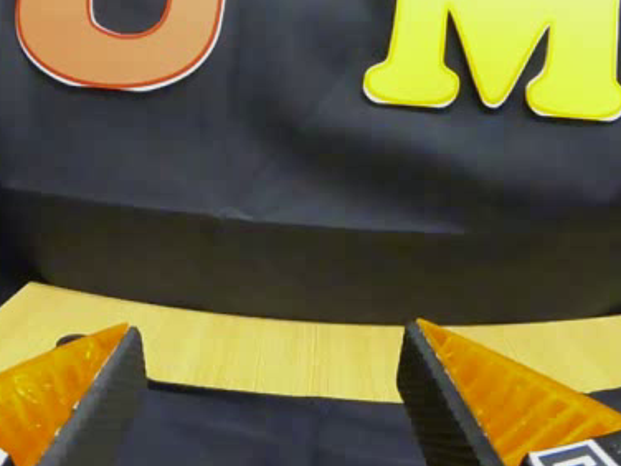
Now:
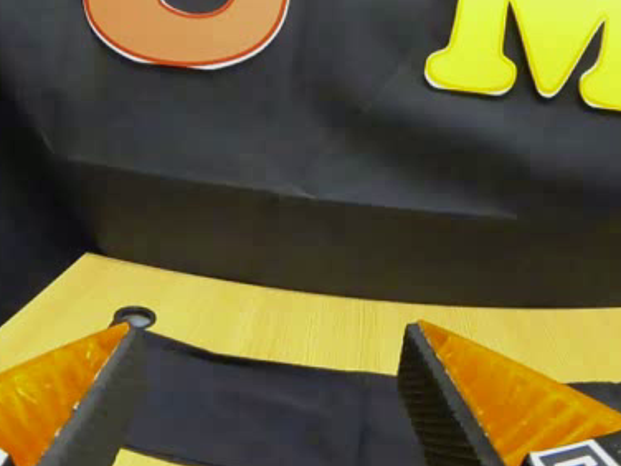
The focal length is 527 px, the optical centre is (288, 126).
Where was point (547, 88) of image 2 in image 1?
[492, 98]
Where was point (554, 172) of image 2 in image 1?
[503, 184]
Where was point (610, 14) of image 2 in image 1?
[555, 19]
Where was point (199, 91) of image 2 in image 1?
[133, 114]
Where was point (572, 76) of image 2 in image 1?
[517, 85]
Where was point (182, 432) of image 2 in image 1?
[129, 459]
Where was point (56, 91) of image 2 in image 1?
out of view
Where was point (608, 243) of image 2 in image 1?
[565, 254]
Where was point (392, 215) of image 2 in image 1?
[336, 235]
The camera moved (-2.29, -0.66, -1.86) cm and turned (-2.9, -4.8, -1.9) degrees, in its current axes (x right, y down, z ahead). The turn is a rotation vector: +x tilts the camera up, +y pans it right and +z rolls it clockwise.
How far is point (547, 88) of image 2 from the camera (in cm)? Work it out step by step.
In image 1: (492, 98)
Lens distortion: too large to triangulate
Depth ≈ 58.6 cm
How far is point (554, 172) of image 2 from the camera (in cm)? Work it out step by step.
In image 1: (503, 184)
Lens distortion: too large to triangulate
Depth ≈ 60.0 cm
